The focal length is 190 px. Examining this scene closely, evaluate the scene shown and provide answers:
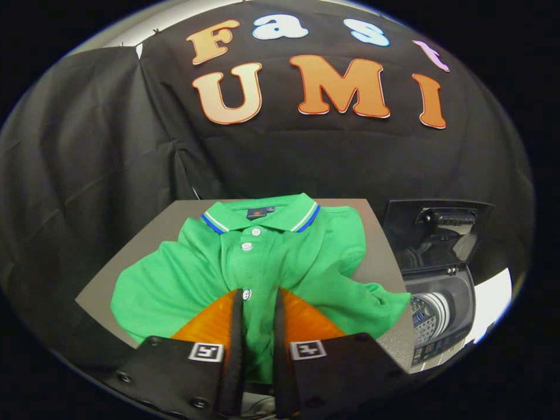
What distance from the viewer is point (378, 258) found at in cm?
20.2

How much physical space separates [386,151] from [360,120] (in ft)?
0.64

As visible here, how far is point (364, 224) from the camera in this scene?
267mm

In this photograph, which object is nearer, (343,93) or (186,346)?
(186,346)

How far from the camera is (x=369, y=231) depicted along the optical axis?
24.8 centimetres

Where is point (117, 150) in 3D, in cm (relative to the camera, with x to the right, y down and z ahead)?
(-72.7, -33.2, 59.5)

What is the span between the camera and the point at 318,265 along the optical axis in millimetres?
169

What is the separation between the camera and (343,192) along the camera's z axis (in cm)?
90.6

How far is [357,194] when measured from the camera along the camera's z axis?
2.933 ft

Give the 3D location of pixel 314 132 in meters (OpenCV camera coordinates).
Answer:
(0.154, -0.384, 0.755)

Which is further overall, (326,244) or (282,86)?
(282,86)

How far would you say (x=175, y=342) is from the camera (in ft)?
0.19

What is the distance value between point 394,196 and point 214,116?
98.8 cm

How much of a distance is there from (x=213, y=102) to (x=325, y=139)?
1.809 feet

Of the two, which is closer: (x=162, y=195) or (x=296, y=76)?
(x=296, y=76)

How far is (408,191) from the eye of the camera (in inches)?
31.71

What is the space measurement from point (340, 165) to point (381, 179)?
22.0 centimetres

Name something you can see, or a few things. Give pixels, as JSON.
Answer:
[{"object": "shirt", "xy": [283, 256]}, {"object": "washer", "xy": [440, 303]}]
